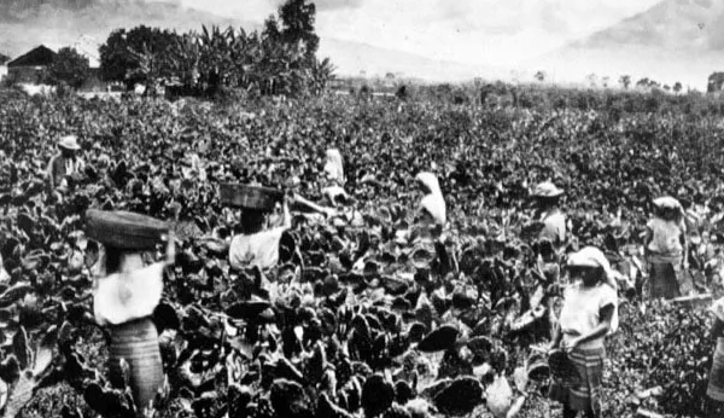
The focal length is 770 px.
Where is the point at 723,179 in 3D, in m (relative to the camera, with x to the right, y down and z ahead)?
(6.02, -0.49, 12.84)

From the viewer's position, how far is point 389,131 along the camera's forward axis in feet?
61.6

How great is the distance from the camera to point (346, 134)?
55.9 feet

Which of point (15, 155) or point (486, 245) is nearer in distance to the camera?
point (486, 245)

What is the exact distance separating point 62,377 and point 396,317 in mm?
2099

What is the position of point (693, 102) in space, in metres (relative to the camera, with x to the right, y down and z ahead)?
(15.45, -4.98, 35.96)

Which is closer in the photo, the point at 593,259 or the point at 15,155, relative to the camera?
the point at 593,259

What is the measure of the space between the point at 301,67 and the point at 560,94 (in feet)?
52.3

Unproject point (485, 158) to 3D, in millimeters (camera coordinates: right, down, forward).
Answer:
(2291, -928, 14305)

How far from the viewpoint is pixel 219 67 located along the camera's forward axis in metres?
29.1

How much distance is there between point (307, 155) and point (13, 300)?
10.3 m

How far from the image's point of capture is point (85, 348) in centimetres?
622

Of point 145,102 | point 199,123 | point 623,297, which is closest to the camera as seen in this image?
point 623,297

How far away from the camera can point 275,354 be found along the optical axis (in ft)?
10.7

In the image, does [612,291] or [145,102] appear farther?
[145,102]

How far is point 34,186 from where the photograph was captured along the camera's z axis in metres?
6.34

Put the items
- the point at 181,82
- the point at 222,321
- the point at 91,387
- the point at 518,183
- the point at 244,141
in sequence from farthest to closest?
1. the point at 181,82
2. the point at 244,141
3. the point at 518,183
4. the point at 222,321
5. the point at 91,387

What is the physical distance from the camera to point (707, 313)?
608cm

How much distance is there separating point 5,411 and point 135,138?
12.6 m

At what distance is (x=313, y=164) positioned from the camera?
40.4 feet

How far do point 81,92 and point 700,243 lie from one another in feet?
104

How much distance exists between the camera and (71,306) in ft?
14.7

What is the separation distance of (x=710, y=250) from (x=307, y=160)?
266 inches
